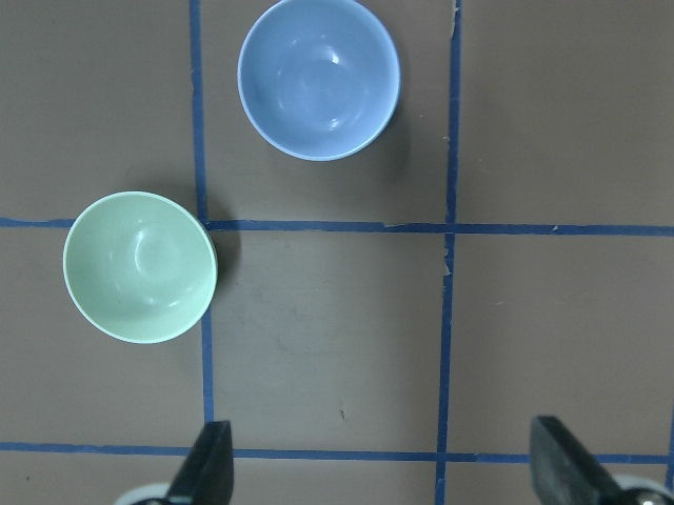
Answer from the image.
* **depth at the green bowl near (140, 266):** 46.9 cm
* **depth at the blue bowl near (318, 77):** 44.5 cm
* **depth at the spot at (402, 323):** 48.5 cm
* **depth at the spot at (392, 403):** 49.7 cm
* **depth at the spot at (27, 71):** 45.7 cm
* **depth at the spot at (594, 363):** 48.8 cm
